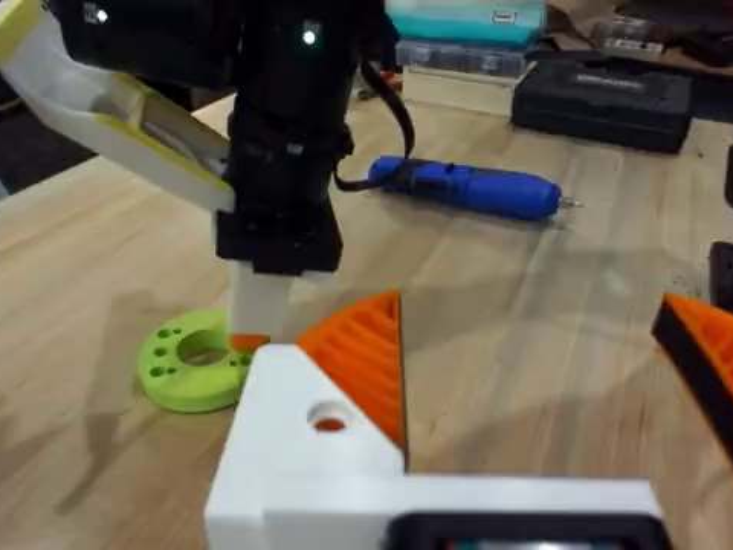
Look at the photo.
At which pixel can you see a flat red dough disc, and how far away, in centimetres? No flat red dough disc in view
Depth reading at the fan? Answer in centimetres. Fan not found
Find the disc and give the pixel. column 199, row 359
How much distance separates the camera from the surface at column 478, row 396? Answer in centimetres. 37.9cm
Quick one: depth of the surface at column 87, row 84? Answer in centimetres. 27.4cm
